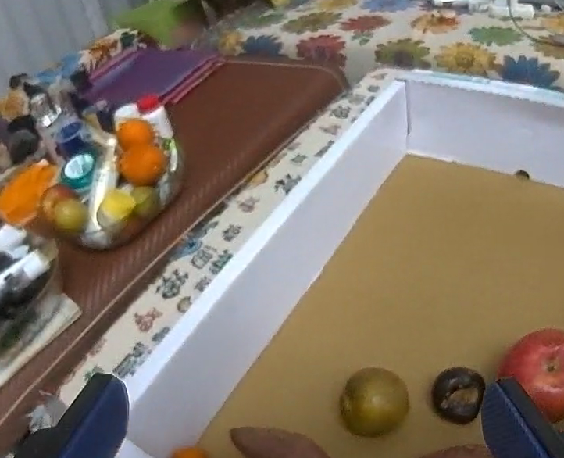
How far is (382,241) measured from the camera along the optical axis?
0.47 m

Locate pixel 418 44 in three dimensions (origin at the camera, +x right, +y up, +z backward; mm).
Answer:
(313, 433, -1037)

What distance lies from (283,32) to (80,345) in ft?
3.31

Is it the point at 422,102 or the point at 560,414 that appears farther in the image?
the point at 422,102

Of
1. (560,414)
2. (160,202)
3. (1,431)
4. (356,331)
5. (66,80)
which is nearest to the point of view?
(560,414)

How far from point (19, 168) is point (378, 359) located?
3.075 ft

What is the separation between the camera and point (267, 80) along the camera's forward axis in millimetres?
1013

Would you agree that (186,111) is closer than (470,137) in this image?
No

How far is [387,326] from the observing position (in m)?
0.40

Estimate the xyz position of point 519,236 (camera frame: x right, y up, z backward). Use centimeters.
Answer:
(23.5, -0.6, -43.9)

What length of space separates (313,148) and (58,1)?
106.93 inches

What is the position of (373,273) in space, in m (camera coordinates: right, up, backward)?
(0.085, -0.041, -0.444)

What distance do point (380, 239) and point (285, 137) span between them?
1.480ft

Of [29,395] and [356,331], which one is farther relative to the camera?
[29,395]

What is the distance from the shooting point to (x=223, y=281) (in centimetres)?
34.1

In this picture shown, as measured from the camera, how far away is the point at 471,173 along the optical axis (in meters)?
0.52

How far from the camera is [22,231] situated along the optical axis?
0.66 metres

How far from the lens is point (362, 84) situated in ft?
2.46

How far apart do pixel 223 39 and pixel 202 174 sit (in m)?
0.71

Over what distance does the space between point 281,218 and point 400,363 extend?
0.15m

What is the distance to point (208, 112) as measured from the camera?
37.35 inches

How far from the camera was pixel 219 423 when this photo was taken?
356 millimetres

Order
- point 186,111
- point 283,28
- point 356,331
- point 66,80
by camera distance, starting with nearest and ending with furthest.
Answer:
point 356,331 → point 186,111 → point 66,80 → point 283,28
